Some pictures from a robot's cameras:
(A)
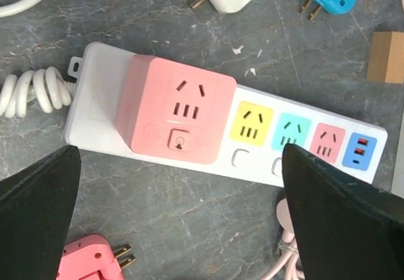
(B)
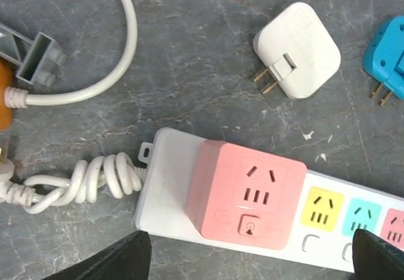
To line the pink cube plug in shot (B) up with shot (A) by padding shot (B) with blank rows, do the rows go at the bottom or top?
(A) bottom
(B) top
(A)
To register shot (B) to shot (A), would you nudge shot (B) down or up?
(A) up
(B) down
(A)
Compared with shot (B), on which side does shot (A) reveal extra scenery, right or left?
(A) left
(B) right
(B)
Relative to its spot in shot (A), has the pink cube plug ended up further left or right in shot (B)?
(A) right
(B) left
(A)
